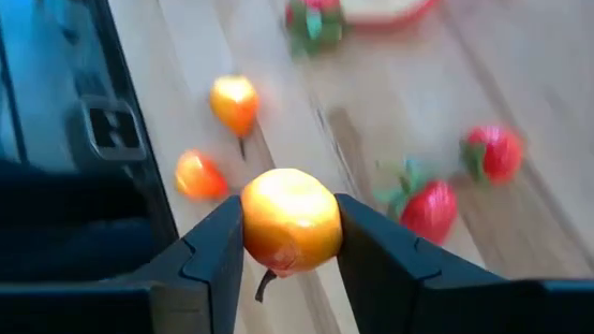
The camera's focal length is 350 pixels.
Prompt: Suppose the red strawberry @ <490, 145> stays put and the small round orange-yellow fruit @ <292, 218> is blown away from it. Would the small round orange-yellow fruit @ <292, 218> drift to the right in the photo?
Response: No.

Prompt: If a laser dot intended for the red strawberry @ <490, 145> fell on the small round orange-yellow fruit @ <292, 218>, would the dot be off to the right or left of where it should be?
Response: Left.

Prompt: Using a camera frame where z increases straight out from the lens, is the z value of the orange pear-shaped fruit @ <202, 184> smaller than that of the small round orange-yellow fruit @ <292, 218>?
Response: No.

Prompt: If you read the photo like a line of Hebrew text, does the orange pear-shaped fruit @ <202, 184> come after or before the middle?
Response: After.

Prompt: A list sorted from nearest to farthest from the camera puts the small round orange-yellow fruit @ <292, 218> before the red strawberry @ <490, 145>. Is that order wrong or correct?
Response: Correct.

